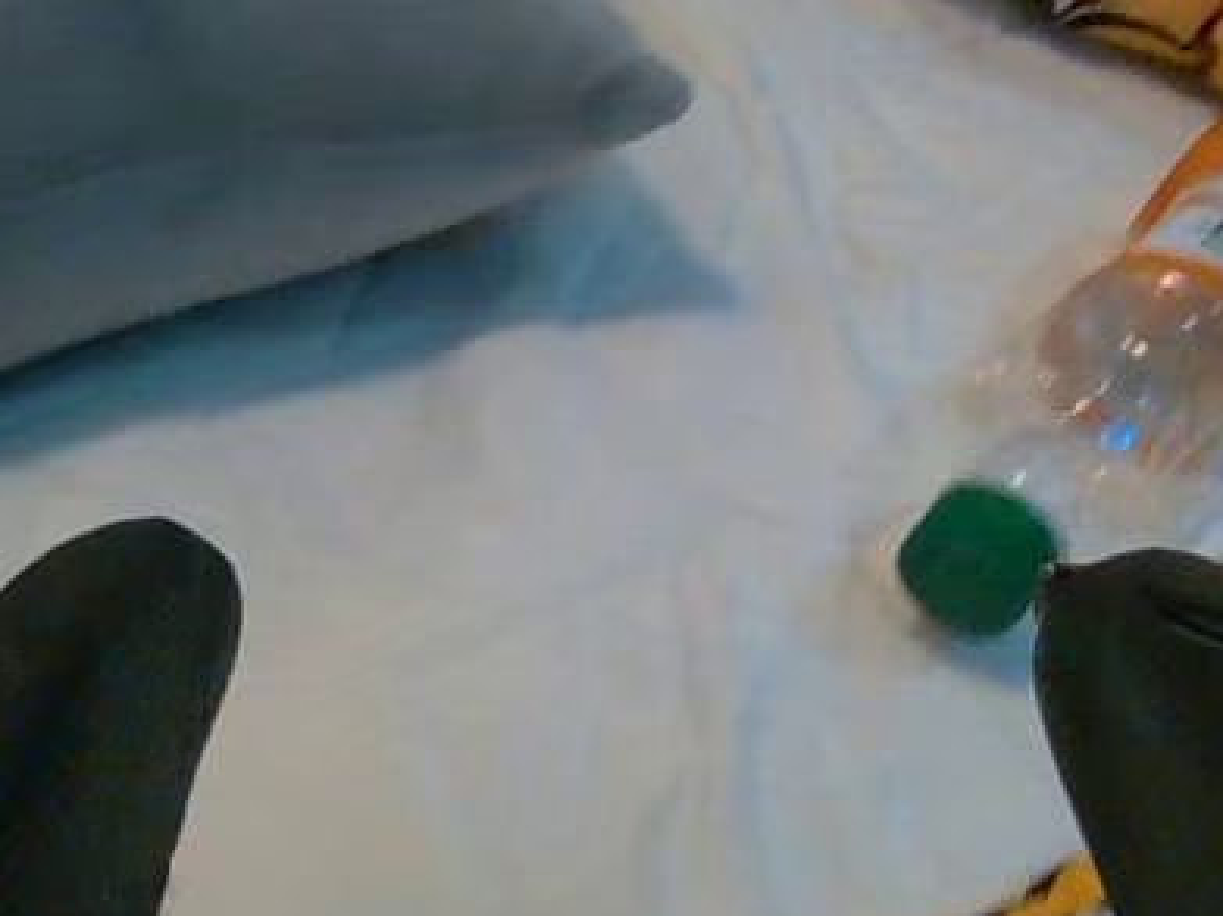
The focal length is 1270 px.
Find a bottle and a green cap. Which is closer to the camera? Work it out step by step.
Bottle: pixel (1155, 367), depth ≈ 29.2 cm
Green cap: pixel (974, 561), depth ≈ 26.0 cm
Depths: 26.0 < 29.2
Closer to the camera: green cap
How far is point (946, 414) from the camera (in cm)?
32.9
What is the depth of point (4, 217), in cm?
30.5
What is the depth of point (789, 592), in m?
0.295
